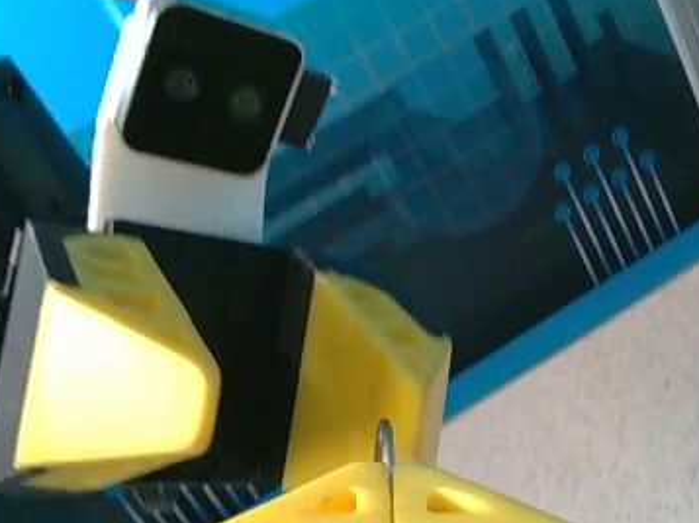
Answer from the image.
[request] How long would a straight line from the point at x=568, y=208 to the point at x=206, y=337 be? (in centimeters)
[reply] 65.4 centimeters
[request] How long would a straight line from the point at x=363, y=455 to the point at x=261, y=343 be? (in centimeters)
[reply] 5.7 centimeters
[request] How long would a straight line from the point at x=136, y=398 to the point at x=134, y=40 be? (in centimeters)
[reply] 10.5 centimeters
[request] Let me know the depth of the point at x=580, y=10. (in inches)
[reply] 29.5 inches
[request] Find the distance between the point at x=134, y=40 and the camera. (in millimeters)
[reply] 198 millimeters
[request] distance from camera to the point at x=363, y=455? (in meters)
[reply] 0.173 meters
